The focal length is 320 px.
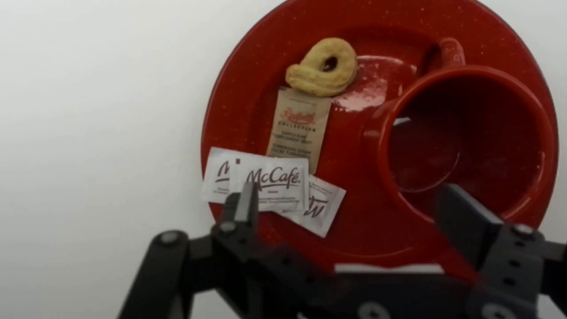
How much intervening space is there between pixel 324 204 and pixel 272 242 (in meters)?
0.052

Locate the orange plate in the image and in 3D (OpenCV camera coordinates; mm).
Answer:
(239, 102), at (-35, -45, 251)

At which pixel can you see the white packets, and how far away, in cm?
[277,184], 25.7 cm

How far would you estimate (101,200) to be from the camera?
0.926 ft

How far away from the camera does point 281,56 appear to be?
250 mm

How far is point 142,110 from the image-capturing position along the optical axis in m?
0.273

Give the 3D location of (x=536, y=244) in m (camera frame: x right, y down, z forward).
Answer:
(0.081, 0.027, 0.105)

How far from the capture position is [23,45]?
27.6 cm

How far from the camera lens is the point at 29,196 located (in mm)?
287

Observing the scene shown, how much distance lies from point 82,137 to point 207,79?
12.0 centimetres

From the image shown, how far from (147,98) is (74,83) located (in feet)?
0.213

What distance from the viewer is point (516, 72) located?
0.778ft

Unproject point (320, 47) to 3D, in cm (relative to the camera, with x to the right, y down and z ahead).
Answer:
(2.7, -8.5, 24.4)

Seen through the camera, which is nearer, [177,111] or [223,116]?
[223,116]

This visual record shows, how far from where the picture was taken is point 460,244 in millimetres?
134

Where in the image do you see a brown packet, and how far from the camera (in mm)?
(300, 128), 261 mm

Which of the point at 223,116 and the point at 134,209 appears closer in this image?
the point at 223,116

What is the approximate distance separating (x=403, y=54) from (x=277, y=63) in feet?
0.326

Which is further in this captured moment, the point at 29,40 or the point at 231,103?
the point at 29,40

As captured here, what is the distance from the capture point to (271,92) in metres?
0.258
